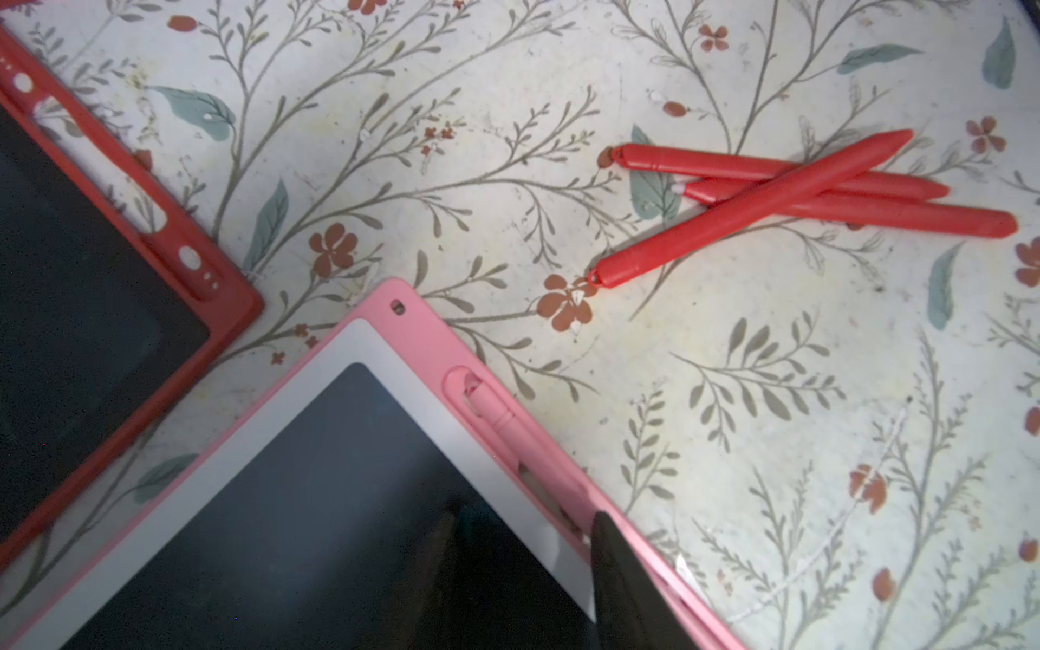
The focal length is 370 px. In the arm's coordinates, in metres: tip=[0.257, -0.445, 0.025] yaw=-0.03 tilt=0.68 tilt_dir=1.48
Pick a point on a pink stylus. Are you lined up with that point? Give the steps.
Pink stylus: at (495, 417)
Spot straight below the gripper: (519, 525)
Offset right in the picture: about -0.007 m
Offset up in the picture: about 0.027 m
Picture right, in the arm's axes = (cos(yaw), sin(yaw)) = (cos(-0.03), sin(-0.03)) = (1.000, -0.030)
Picture up, in the arm's axes = (-sin(yaw), cos(yaw)) = (0.030, 1.000)
Move = offset right * picture right + offset up * picture up = -0.007 * (1.000, -0.030) + 0.027 * (0.030, 1.000) = (-0.006, 0.027) m
Target = tip + move = (0.257, -0.445) + (-0.006, 0.027) = (0.251, -0.418) m
Distance to move = sqrt((-0.006)^2 + 0.027^2) = 0.028 m
Lined up (within 0.02 m)? 0.028 >= 0.02, so no
